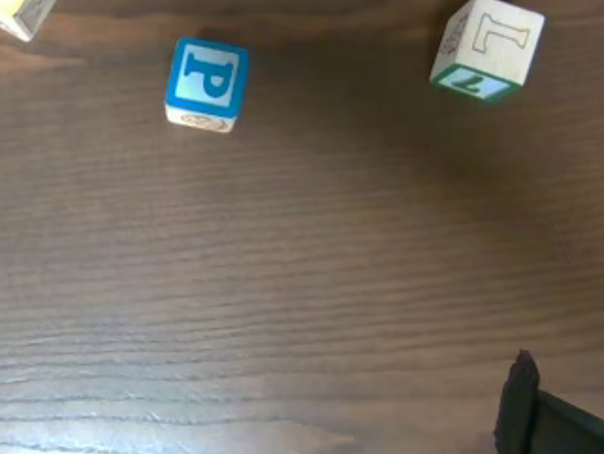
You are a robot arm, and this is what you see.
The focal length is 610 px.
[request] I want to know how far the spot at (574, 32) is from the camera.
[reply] 313 mm
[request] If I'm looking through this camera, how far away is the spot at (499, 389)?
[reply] 297 mm
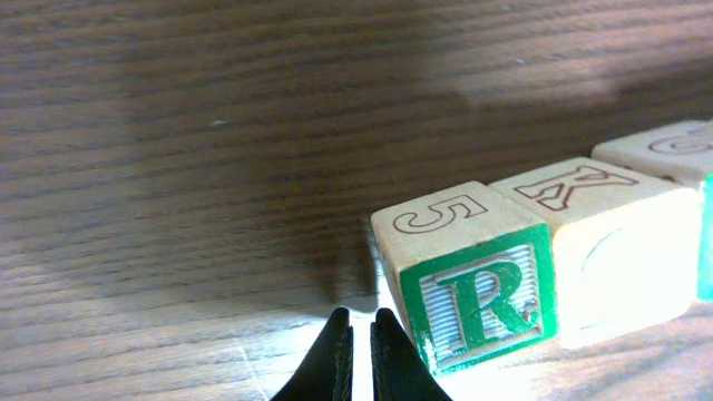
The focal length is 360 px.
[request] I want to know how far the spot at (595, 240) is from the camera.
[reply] 68 mm
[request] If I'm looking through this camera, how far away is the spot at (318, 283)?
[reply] 98 mm
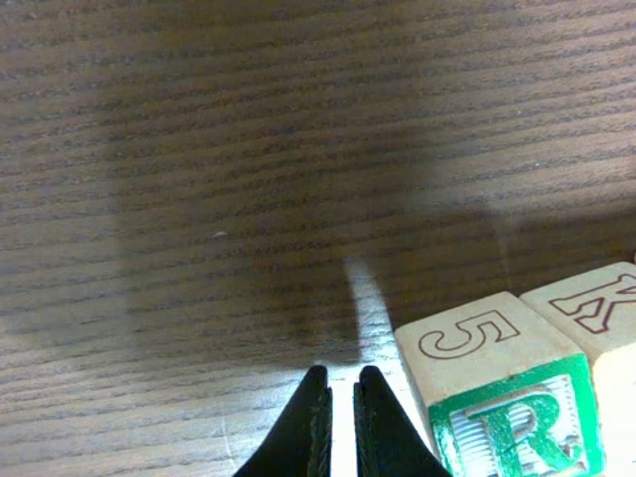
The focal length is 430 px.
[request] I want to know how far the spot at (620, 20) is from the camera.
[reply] 88 mm
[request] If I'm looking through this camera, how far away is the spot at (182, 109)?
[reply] 90 mm
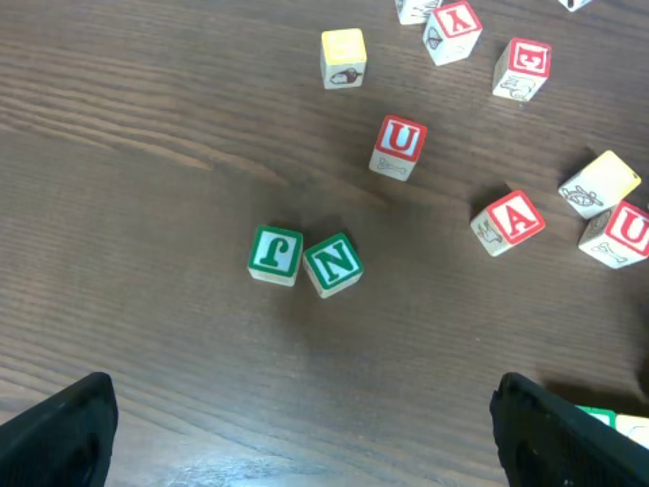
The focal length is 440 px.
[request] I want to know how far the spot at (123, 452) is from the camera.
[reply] 266 mm
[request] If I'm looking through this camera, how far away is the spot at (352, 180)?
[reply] 326 mm
